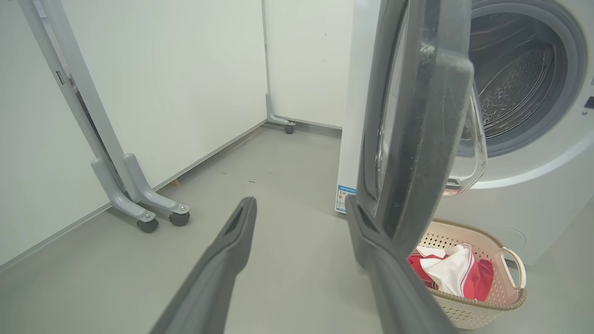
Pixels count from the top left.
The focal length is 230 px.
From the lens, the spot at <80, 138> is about 24 in away.
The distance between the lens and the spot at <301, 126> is 51 in.
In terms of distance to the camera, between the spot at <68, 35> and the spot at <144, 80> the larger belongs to the spot at <144, 80>.
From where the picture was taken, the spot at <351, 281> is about 22 in away.
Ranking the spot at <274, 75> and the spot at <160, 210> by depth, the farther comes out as the spot at <274, 75>.
